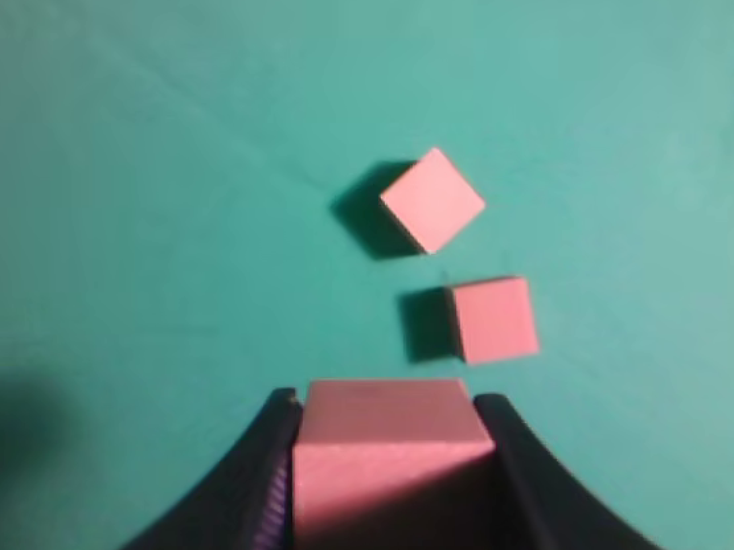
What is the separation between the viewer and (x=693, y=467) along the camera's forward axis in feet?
0.964

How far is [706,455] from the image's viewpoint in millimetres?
294

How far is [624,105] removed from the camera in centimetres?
28.9

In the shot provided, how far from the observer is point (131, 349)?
27.8 centimetres

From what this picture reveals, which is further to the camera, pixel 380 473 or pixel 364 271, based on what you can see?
pixel 364 271

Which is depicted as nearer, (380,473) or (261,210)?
(380,473)

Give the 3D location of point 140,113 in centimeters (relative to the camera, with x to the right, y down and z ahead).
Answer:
(-9.5, -6.8, 27.6)

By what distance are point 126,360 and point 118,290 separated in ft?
0.096

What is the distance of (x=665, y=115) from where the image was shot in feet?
0.950

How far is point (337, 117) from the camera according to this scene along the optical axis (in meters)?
0.279

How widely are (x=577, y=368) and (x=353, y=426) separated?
214mm

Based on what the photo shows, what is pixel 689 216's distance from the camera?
11.45 inches

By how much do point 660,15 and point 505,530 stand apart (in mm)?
282

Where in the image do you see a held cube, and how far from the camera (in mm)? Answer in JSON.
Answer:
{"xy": [389, 463], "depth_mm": 95}

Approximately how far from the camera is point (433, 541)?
0.318 feet

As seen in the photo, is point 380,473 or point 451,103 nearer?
point 380,473

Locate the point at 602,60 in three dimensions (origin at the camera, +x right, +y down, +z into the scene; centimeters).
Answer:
(10.7, -9.7, 28.8)
